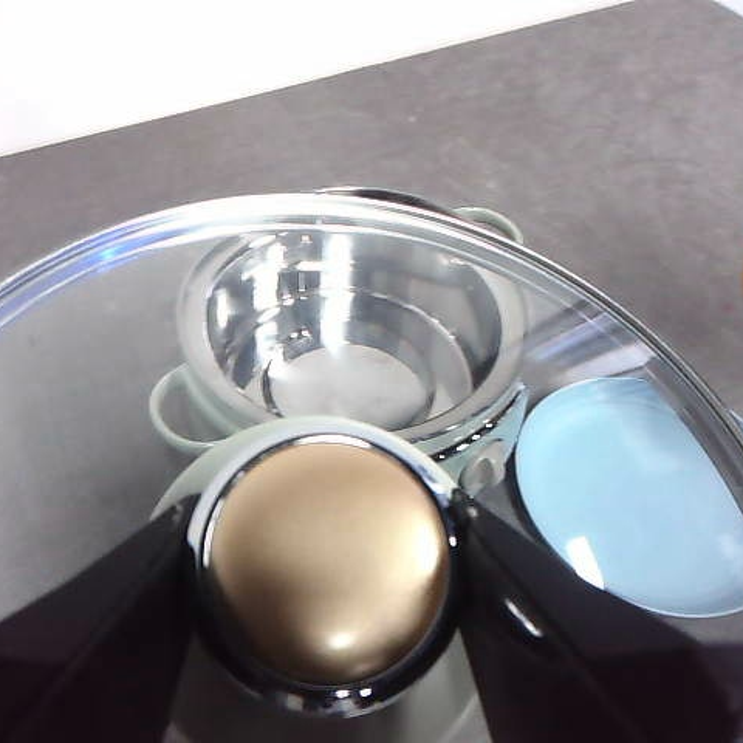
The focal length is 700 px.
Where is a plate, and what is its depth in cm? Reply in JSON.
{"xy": [630, 496], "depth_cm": 52.1}
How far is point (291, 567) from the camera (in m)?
0.103
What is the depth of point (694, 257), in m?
0.699
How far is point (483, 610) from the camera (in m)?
0.104
